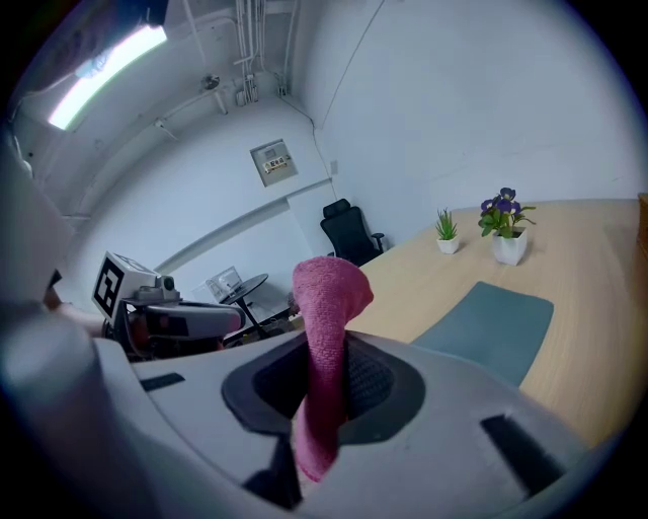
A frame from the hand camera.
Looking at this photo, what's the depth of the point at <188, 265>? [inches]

68.8in

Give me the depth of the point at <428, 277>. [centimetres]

34.4cm

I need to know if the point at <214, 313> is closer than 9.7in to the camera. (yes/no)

Yes

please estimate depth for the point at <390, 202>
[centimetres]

136.6cm

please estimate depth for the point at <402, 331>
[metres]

0.239m

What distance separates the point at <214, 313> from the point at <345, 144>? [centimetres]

195.8cm

